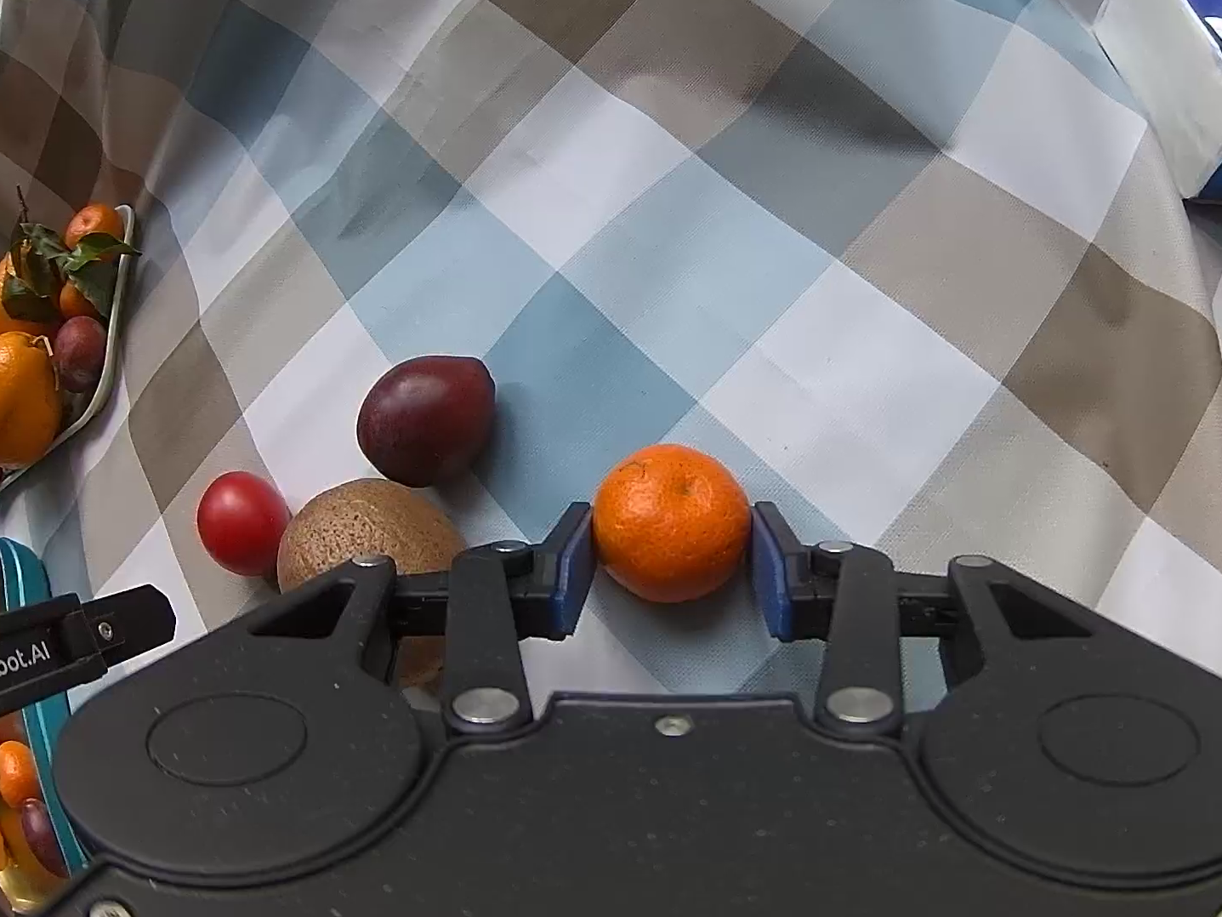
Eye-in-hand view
Prompt: For this image, determine the depth of the checked cloth.
Response: around 19.2 cm

Prompt: How distant is the mandarin @ x=671, y=521 from the kiwi @ x=367, y=530?
Response: around 7.1 cm

Prompt: Measure the width of the mandarin from the image.
Response: around 3.2 cm

